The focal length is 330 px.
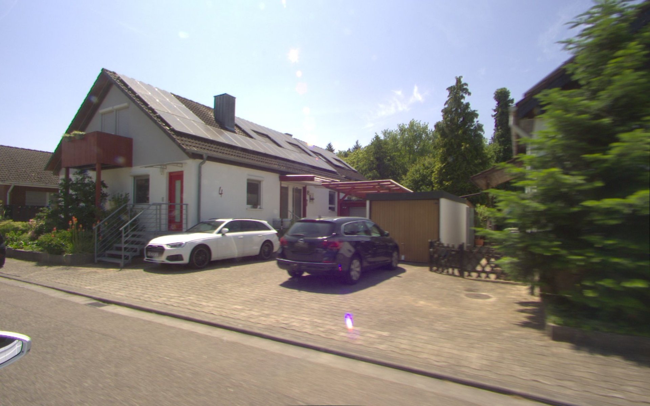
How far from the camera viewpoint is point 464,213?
15.3m

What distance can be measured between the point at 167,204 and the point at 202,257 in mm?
4235

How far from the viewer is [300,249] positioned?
719 centimetres

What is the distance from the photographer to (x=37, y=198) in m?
23.6

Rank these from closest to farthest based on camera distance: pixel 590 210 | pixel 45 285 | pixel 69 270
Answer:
1. pixel 590 210
2. pixel 45 285
3. pixel 69 270

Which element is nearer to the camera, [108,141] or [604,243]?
[604,243]

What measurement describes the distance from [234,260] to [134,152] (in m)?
6.58

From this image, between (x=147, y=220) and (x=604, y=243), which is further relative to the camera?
(x=147, y=220)

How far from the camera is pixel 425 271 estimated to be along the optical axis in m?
9.72

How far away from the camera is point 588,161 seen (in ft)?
15.6

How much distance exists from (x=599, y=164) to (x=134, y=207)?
14.6 meters

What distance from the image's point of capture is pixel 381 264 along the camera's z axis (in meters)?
8.86

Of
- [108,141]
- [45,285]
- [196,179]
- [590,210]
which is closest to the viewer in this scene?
[590,210]

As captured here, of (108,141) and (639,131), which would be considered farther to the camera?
(108,141)

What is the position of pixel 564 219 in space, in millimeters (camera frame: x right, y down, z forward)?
(3324, 141, 4614)

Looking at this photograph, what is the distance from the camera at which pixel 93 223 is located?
11.9 m

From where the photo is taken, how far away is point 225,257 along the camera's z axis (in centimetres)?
1028

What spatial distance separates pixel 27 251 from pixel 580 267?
1568cm

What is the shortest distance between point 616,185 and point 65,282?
34.7ft

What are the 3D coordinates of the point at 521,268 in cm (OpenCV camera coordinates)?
(317, 92, 536)

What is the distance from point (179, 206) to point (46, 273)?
452cm

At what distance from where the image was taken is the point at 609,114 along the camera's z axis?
4.85m

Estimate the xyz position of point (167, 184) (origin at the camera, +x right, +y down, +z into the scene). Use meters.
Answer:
(-5.99, -0.91, 12.61)
